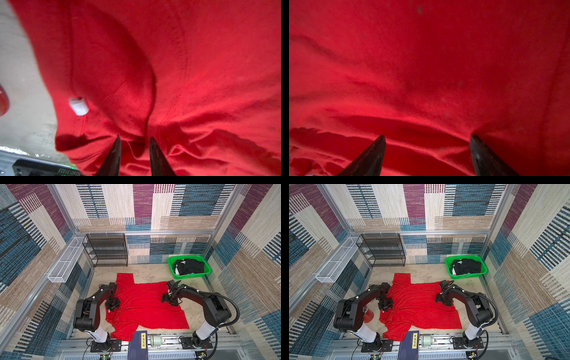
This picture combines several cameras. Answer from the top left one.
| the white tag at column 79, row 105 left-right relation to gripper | left |
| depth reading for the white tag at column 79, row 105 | 0.097 meters |
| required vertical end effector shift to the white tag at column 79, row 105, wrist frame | up by 0.027 meters |
